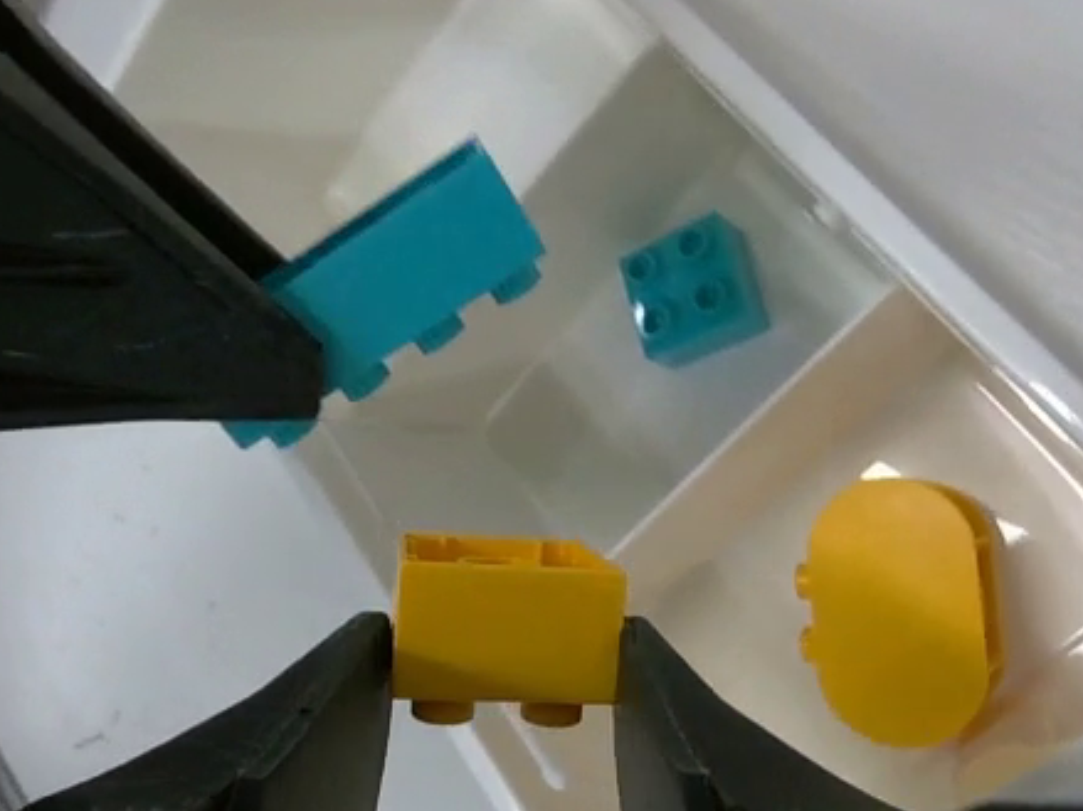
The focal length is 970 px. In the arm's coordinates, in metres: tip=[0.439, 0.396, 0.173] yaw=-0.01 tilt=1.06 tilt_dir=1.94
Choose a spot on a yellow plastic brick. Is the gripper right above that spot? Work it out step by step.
Yellow plastic brick: pixel (502, 617)
Spot straight below the gripper: (499, 637)
Error right in the picture ≈ 0.010 m
Error up in the picture ≈ 0.003 m
Picture right, in the arm's axes = (cos(yaw), sin(yaw)) = (cos(-0.01), sin(-0.01)) = (1.000, -0.010)
Picture up, in the arm's axes = (-sin(yaw), cos(yaw)) = (0.010, 1.000)
Move = error right × picture right + error up × picture up = 0.010 × (1.000, -0.010) + 0.003 × (0.010, 1.000) = (0.010, 0.003) m
Goal = tip + move = (0.439, 0.396) + (0.010, 0.003) = (0.449, 0.399) m
Length of the move = √(0.010² + 0.003²) = 0.010 m
Lined up (within 0.02 m)? 0.010 < 0.02, so yes
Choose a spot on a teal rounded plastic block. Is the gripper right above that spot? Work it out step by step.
Teal rounded plastic block: pixel (694, 292)
Spot straight below the gripper: (499, 637)
Error right in the picture ≈ -0.020 m, ignoring height (the point only appears right of the landing spot because of the viewpoint)
Error up in the picture ≈ 0.087 m
Picture right, in the arm's axes = (cos(yaw), sin(yaw)) = (cos(-0.01), sin(-0.01)) = (1.000, -0.010)
Picture up, in the arm's axes = (-sin(yaw), cos(yaw)) = (0.010, 1.000)
Move = error right × picture right + error up × picture up = -0.020 × (1.000, -0.010) + 0.087 × (0.010, 1.000) = (-0.019, 0.087) m
Goal = tip + move = (0.439, 0.396) + (-0.019, 0.087) = (0.420, 0.483) m
Length of the move = √((-0.019)² + 0.087²) = 0.089 m
Lined up (within 0.02 m)? 0.089 ≥ 0.02, so no
